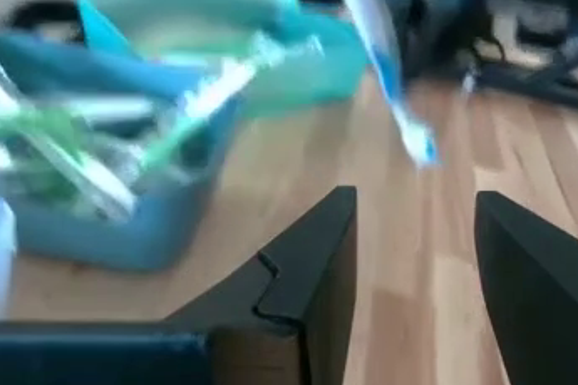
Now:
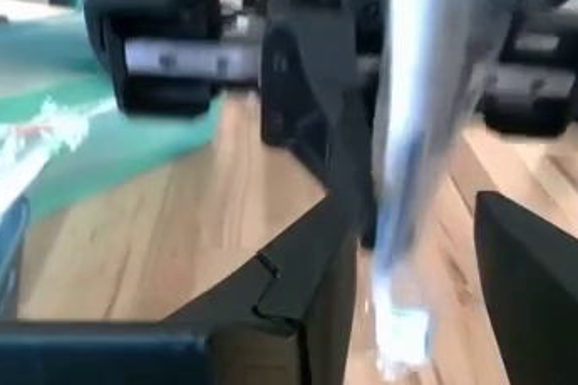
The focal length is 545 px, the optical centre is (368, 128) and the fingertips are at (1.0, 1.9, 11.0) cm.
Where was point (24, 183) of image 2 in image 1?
[239, 85]
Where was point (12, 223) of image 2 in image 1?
[229, 111]
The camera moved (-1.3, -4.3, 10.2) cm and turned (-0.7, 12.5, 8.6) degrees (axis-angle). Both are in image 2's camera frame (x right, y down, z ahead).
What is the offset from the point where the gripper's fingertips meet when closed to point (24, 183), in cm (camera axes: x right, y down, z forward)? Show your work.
Match in image 1: (239, 85)
Lens distortion: small
Corrected for the turn = (239, 85) rotated by (0.7, -12.5, -8.6) degrees = (98, 105)
Shift in y = 105 - 183 = -78 px
Pixels from centre = 105 - 128 = -23 px
Depth = (focal length * move down - pixels from centre * move ahead) / shift = (545 * (-4.3) - (-23) * 10.2) / (-78) = (-2343.5 - (-234.6)) / (-78) = -2108.9 / (-78) = 27.0 cm
Right of the camera ≈ -17.3 cm
Down from the camera ≈ 2.8 cm
From the fingertips = (right, down, depth) - fingertips = (-17.3, 2.8, 27.0) - (1.0, 1.9, 11.0) = (-18.3, 0.9, 16.0) cm
Would closing now pinch that exact spot? no
